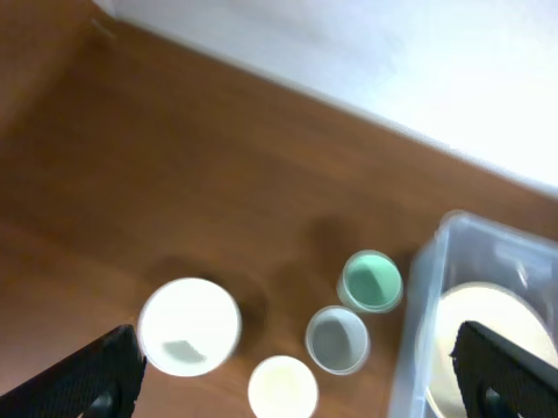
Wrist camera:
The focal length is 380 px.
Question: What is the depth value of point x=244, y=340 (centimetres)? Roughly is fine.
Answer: About 53 cm

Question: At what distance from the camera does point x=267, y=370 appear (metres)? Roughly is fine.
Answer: About 0.44 m

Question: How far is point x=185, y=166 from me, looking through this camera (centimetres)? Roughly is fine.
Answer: About 62 cm

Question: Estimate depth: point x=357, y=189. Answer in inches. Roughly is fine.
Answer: About 25 in

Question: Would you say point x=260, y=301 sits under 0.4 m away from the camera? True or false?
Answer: False

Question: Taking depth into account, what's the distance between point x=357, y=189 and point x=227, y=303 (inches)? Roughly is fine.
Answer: About 11 in

